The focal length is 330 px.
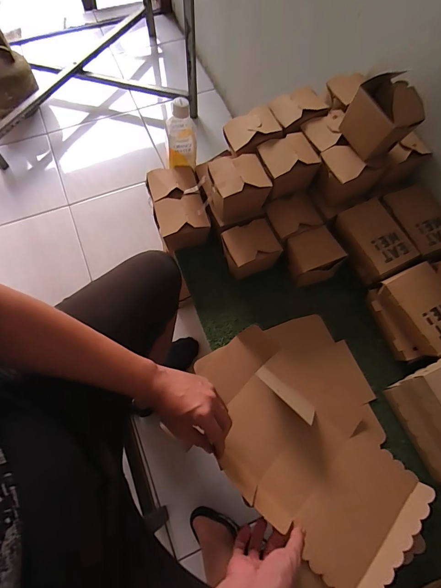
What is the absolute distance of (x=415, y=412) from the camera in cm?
52.9

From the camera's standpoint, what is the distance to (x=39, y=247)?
119.9cm

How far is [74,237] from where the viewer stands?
121.5 centimetres

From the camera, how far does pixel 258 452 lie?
22.31 inches

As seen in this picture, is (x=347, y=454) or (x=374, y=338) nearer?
(x=347, y=454)

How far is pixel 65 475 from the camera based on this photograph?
38.5 cm

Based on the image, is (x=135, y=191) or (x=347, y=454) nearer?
(x=347, y=454)

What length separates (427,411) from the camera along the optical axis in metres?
0.495

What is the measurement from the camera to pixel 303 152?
0.616 meters

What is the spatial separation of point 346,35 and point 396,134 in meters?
0.939

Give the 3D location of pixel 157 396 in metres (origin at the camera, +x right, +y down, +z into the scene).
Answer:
(-0.092, 0.149, 0.482)

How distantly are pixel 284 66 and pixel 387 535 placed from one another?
5.338ft

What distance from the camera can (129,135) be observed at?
1894 mm

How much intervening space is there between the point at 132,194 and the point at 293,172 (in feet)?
2.879

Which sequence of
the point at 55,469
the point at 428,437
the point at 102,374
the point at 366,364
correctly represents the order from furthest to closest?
1. the point at 366,364
2. the point at 428,437
3. the point at 102,374
4. the point at 55,469

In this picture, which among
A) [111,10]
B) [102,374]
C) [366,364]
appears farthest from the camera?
[111,10]

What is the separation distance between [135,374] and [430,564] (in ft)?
1.891

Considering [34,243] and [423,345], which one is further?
[34,243]

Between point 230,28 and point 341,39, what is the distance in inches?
19.43

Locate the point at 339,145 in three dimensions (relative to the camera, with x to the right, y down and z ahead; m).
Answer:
(0.226, -0.282, 0.629)

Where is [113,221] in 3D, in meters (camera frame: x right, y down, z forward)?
(-0.414, -0.281, 1.287)

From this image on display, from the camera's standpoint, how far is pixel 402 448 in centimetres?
59.0

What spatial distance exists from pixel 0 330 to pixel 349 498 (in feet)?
1.891
